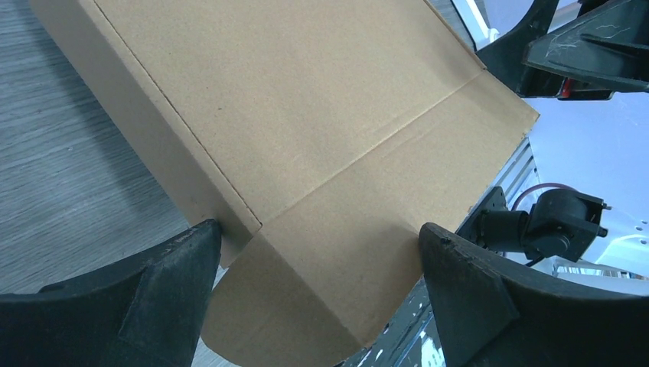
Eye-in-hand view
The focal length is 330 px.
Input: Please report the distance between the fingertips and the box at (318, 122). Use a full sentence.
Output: The distance separating the box from the fingertips is 0.049 m.
